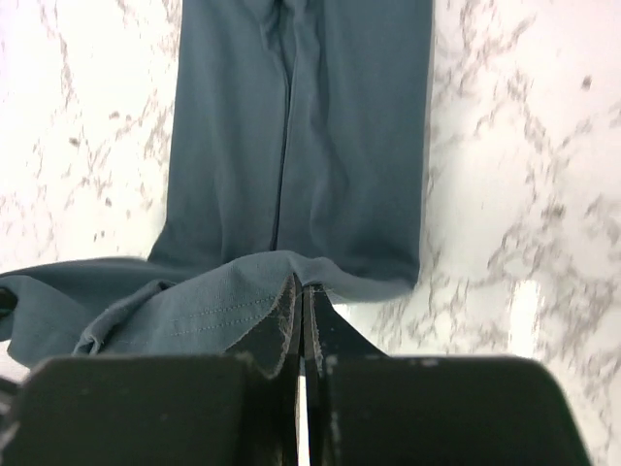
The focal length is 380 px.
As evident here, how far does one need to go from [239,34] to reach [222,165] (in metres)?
0.12

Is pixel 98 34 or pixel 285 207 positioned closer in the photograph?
pixel 285 207

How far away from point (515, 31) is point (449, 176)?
10.5cm

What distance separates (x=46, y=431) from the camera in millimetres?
30

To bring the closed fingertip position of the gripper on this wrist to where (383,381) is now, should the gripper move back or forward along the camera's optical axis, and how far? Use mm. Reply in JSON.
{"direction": "back", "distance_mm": 116}

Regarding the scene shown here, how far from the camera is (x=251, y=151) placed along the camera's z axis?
32.6cm

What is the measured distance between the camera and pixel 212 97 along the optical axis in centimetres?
34.6

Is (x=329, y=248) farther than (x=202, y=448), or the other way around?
(x=329, y=248)

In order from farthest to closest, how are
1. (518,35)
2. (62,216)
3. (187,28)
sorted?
(62,216) > (187,28) > (518,35)

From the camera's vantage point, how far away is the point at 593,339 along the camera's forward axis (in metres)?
0.23

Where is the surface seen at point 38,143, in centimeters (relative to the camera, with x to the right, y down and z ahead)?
(-31.8, -10.7, 44.2)

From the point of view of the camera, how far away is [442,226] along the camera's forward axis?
0.27m

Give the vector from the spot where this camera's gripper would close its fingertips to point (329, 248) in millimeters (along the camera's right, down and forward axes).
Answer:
(17, -10, 136)

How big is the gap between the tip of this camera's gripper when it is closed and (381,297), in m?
0.13

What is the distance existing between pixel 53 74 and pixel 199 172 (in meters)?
0.25

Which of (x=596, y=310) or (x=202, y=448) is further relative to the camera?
(x=596, y=310)

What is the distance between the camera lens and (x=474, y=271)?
25.7 centimetres

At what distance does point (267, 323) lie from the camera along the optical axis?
0.10 metres

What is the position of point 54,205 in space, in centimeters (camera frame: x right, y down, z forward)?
(-28.8, -3.2, 42.6)

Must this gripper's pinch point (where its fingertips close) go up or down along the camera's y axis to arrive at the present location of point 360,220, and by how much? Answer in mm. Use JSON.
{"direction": "up", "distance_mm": 30}

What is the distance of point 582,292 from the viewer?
23.3 centimetres

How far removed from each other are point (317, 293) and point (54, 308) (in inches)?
7.47

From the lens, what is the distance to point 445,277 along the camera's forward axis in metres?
0.26

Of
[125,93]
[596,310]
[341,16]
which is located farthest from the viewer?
[125,93]

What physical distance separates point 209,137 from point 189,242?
9.7 centimetres

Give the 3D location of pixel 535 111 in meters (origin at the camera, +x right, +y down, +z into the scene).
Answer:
(0.149, -0.081, 0.247)

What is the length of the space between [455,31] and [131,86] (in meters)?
0.31
